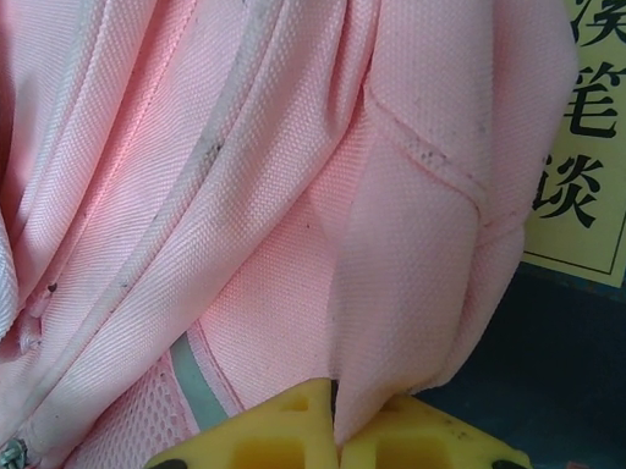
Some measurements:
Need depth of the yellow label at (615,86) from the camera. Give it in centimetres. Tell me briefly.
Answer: Roughly 9.4 centimeters from the viewpoint.
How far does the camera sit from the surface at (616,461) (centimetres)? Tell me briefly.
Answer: Depth: 9.3 centimeters.
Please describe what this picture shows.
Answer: The picture shows a close-up of a pink fabric bag with yellow gripper fingers at the bottom edge and, on the right, part of a dark item bearing a yellow panel with black Chinese characters.
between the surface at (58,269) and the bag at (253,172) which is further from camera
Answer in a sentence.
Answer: The surface at (58,269) is the farther one.
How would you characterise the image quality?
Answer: Somewhat soft and grainy, but legible.
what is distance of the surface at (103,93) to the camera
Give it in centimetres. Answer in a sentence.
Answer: I'd estimate 10.7 centimeters.
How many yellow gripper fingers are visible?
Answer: Two yellow gripper fingers are visible.
